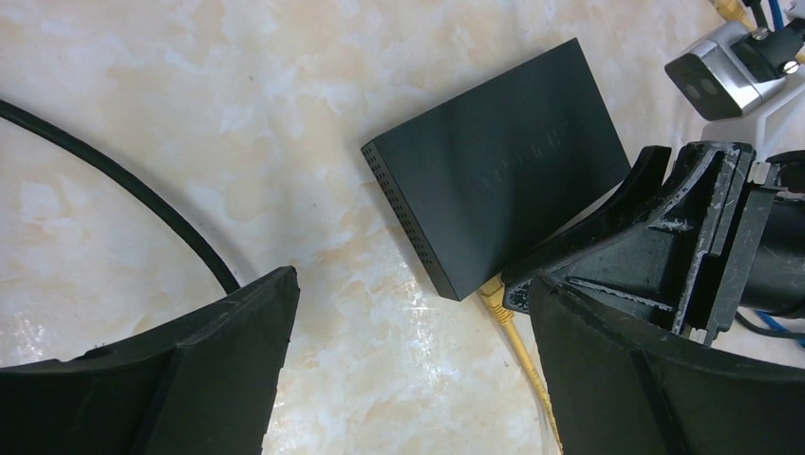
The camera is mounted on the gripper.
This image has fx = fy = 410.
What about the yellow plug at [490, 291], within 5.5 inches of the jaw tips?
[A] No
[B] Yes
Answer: B
